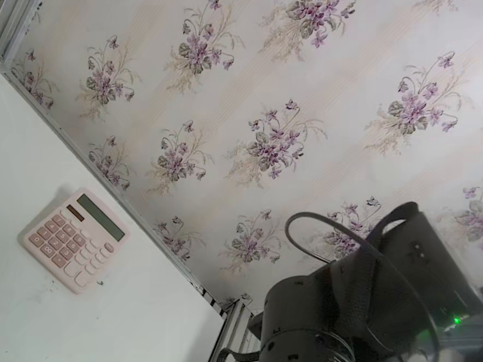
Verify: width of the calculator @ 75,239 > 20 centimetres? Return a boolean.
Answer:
False
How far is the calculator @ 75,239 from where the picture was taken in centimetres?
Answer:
58.9 centimetres.
